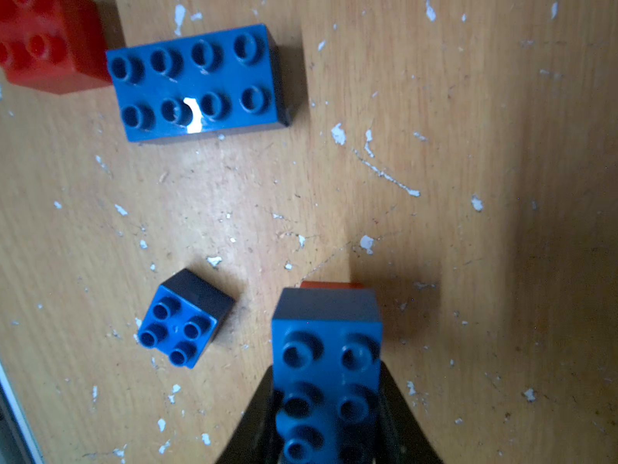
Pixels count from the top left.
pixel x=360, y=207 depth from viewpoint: 121 millimetres
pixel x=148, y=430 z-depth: 171 millimetres
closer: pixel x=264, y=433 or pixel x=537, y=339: Pixel x=264, y=433
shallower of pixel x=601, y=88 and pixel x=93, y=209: Pixel x=601, y=88
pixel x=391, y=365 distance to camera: 139 millimetres
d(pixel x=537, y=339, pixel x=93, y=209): 234 millimetres
